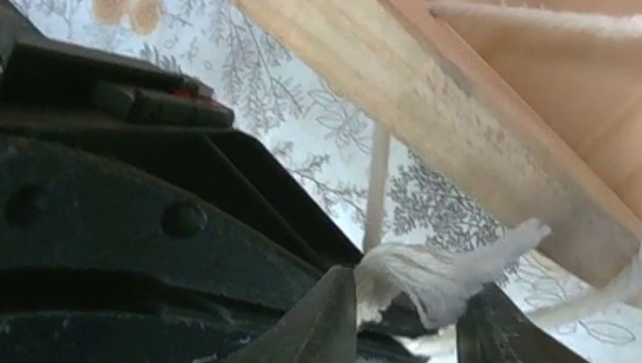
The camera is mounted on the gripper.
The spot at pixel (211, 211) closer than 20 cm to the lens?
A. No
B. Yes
B
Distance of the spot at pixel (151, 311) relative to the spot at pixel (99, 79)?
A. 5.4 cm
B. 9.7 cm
A
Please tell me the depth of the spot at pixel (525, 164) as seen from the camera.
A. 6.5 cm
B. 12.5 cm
B
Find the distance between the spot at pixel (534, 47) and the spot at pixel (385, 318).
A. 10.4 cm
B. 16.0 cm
A
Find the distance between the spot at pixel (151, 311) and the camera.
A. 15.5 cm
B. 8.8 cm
A
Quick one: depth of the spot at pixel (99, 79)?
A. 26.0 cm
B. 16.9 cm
B
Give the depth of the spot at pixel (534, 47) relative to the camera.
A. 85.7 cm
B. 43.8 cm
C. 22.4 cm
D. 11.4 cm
C
